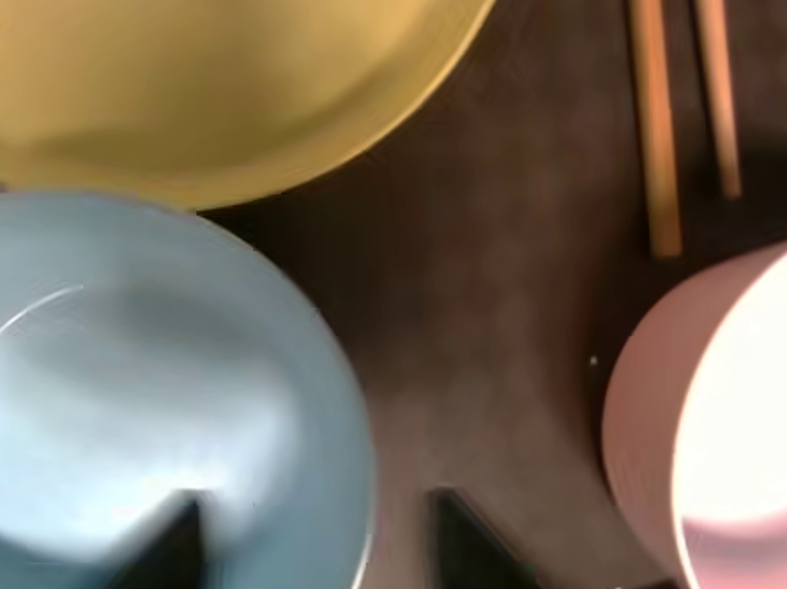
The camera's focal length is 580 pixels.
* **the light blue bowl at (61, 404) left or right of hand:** left
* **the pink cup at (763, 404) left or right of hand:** right
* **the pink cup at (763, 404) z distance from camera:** 17.1 centimeters
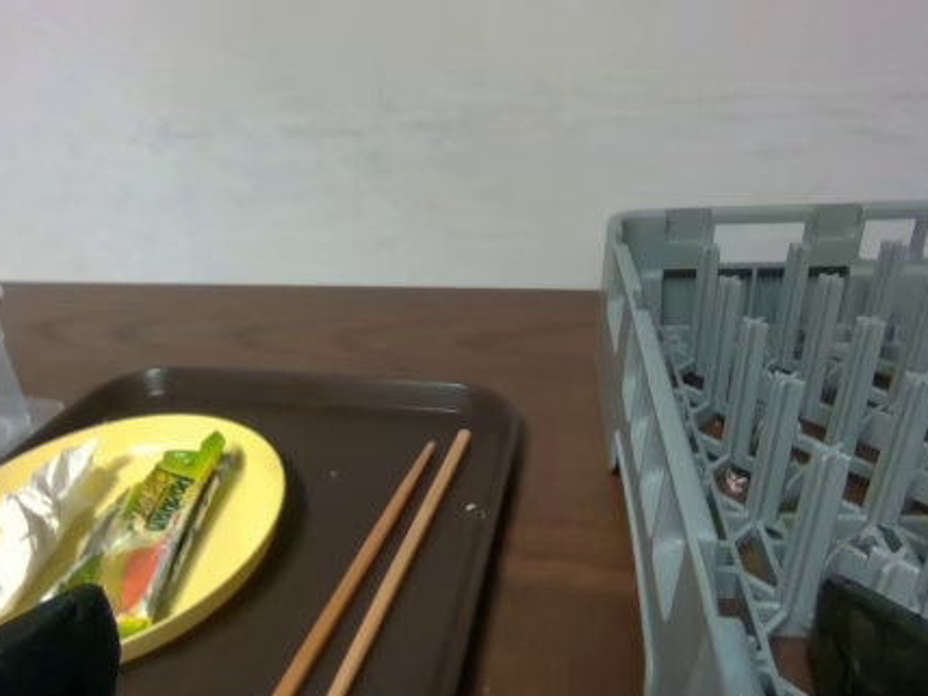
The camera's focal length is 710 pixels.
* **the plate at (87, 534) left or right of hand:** left
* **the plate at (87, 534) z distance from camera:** 35.6 centimeters
